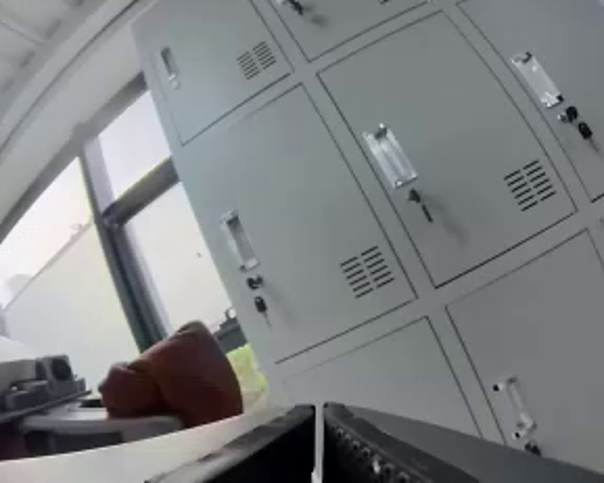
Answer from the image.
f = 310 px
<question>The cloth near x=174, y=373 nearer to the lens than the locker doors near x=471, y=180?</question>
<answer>Yes</answer>
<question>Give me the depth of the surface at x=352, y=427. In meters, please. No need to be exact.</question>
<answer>About 0.09 m</answer>
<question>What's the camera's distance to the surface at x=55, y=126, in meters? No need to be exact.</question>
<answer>About 1.66 m</answer>
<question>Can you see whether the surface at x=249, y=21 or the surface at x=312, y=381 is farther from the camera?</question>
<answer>The surface at x=249, y=21</answer>
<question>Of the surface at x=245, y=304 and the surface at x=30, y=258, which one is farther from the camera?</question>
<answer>The surface at x=30, y=258</answer>
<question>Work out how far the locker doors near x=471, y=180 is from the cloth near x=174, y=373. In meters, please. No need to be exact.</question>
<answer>About 0.47 m</answer>
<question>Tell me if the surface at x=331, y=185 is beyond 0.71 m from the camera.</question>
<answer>No</answer>
